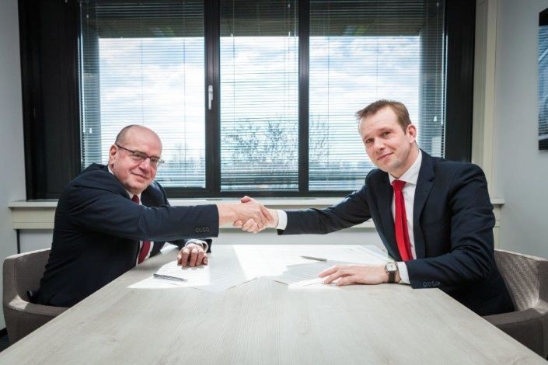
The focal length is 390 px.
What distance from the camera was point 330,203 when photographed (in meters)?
3.06

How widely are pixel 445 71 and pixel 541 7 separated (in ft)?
2.79

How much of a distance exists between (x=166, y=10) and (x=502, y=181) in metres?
3.00

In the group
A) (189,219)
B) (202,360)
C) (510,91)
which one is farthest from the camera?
(510,91)

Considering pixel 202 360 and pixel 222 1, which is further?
pixel 222 1

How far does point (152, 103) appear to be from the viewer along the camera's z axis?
10.8 ft

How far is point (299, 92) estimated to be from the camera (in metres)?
3.26

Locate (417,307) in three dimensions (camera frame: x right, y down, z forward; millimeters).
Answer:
(369, 322, 1002)

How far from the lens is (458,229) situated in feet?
4.55

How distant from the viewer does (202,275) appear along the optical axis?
1.36 meters

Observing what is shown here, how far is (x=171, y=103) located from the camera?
328 cm

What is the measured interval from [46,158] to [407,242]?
3.03 meters

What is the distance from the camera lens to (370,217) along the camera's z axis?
1.96 m

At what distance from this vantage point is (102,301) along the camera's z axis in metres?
1.06

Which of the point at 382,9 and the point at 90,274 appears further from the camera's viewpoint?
the point at 382,9

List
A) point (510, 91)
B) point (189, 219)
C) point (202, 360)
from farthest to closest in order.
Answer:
point (510, 91) > point (189, 219) > point (202, 360)

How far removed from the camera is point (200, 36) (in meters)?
3.26

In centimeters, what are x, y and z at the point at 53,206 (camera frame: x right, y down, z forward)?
(-168, 19, 298)

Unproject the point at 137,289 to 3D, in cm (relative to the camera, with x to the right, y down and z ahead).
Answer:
(-41, 32, 118)

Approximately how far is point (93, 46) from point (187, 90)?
87 cm

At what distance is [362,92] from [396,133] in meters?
1.74

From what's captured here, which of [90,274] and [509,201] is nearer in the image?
[90,274]

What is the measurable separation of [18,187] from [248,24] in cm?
226
